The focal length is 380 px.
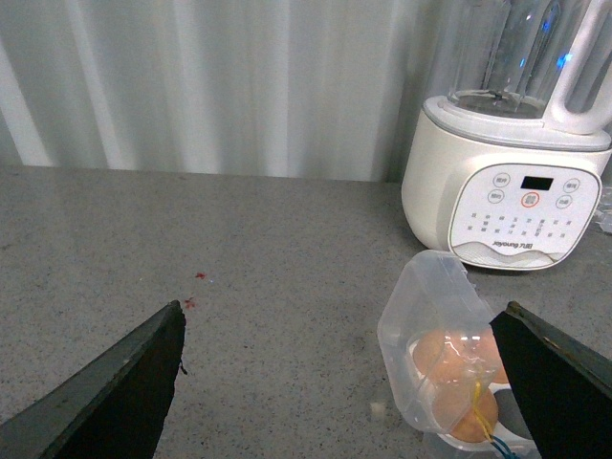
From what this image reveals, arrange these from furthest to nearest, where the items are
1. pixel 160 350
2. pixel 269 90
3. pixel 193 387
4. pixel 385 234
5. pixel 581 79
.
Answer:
pixel 269 90 > pixel 385 234 > pixel 581 79 > pixel 193 387 > pixel 160 350

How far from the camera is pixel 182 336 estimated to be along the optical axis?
0.325 ft

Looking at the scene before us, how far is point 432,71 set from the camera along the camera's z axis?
1.554 ft

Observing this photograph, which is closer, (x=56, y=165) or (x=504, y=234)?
(x=504, y=234)

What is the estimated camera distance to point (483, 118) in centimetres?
40.7

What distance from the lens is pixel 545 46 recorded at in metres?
0.412

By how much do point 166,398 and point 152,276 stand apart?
367 mm

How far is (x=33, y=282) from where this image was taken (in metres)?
0.408

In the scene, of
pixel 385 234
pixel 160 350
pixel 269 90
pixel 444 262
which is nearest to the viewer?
pixel 160 350

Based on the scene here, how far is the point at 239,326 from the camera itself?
14.60 inches

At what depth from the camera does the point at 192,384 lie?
312 mm

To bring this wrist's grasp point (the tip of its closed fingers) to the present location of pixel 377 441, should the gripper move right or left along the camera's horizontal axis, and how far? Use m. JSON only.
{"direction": "right", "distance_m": 0.044}

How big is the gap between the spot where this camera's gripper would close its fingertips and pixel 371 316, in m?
0.302

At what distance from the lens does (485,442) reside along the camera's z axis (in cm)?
24.7

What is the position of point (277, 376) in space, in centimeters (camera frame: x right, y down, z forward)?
(-2.3, 12.0, 32.5)

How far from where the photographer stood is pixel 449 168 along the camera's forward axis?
414 mm

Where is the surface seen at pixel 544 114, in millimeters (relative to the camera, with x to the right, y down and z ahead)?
(258, -131, 408)

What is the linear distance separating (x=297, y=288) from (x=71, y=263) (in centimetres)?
26.6

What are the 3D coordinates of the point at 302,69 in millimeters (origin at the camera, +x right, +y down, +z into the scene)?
(-4, -256, 587)

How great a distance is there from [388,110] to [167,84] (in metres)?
0.353

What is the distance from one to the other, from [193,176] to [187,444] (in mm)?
496

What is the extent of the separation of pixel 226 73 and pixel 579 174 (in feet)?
1.602

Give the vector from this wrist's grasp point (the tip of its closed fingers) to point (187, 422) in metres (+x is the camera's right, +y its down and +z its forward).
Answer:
(-0.097, 0.119, 0.183)

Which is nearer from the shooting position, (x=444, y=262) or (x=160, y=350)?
(x=160, y=350)

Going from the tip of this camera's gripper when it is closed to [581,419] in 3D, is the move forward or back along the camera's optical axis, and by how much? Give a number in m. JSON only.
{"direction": "back", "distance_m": 0.029}

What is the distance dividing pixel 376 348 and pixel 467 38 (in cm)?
37.0

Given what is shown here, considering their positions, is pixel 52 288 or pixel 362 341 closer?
pixel 362 341
